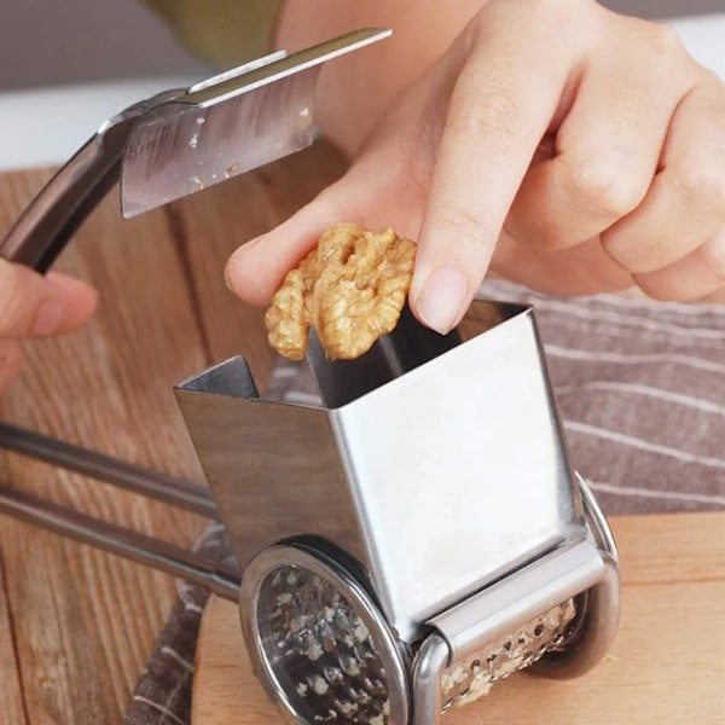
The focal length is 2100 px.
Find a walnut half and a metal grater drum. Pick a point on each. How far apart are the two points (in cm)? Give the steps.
Walnut half: pixel (342, 293), depth ≈ 38.5 cm
Metal grater drum: pixel (505, 656), depth ≈ 40.4 cm
Difference across the image ≈ 7.6 cm
Depth difference = 40.4 − 38.5 = 1.9 cm
Straight-line distance = √(difference across the image² + depth difference²) = √(7.6² + 1.9²) = 7.8 cm
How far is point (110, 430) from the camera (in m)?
0.547
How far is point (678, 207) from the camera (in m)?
0.439
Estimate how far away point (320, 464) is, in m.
0.376
